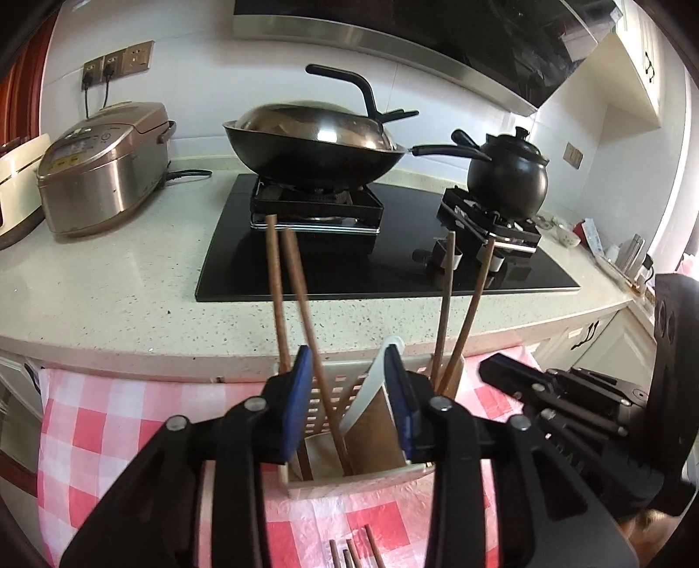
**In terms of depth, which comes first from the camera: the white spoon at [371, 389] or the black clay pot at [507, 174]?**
the white spoon

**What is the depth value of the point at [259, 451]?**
6.7 cm

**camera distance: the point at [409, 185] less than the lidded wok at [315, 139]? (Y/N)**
N

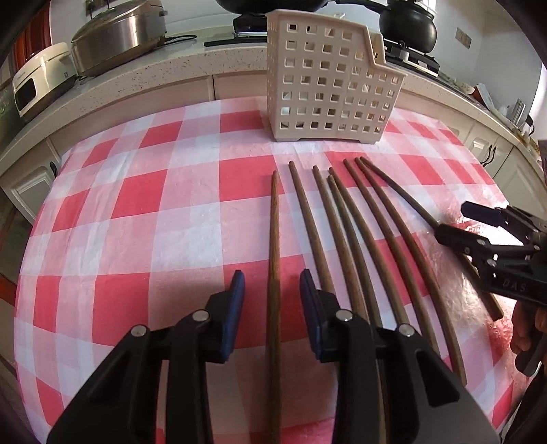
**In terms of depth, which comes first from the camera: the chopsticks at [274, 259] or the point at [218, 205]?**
the chopsticks at [274, 259]

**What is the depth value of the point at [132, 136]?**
24.6 cm

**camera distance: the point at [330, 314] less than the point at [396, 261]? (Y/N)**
Y

